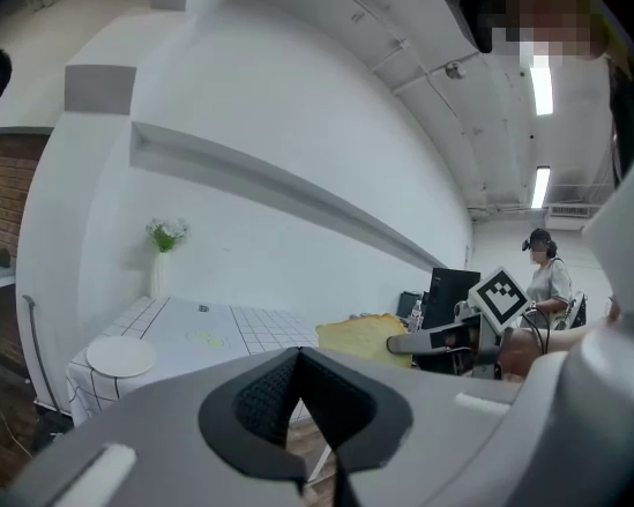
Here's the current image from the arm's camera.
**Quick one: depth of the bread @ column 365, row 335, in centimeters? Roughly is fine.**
24 cm.

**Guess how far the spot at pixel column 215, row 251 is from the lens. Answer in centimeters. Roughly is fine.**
75 cm.

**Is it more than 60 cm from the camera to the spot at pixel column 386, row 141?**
Yes.

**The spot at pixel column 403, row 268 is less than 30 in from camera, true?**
No.

